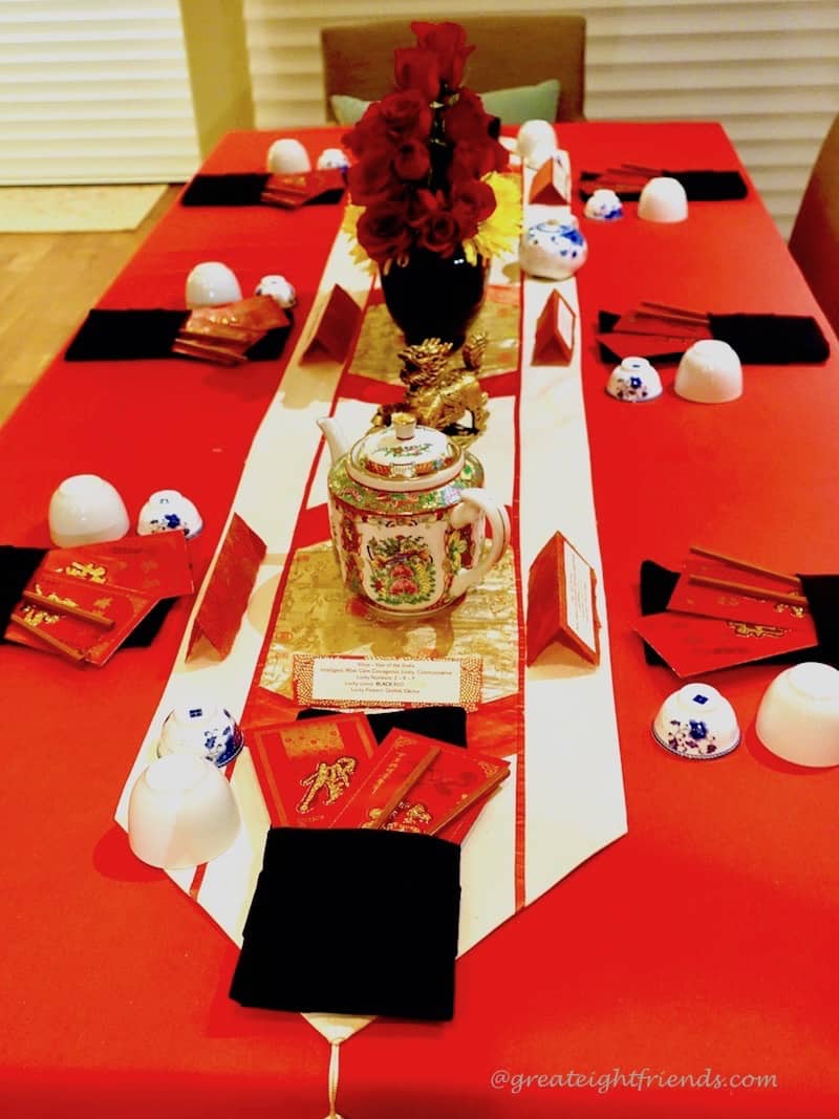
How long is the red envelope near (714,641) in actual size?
approx. 0.18 metres
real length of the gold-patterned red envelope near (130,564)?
approx. 0.17 metres
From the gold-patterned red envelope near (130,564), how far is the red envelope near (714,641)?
approx. 0.65 metres
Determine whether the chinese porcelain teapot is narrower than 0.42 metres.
yes
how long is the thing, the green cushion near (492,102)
approx. 0.52 metres
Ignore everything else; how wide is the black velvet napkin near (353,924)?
approx. 0.19 metres
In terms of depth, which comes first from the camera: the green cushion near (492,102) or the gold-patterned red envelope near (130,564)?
the gold-patterned red envelope
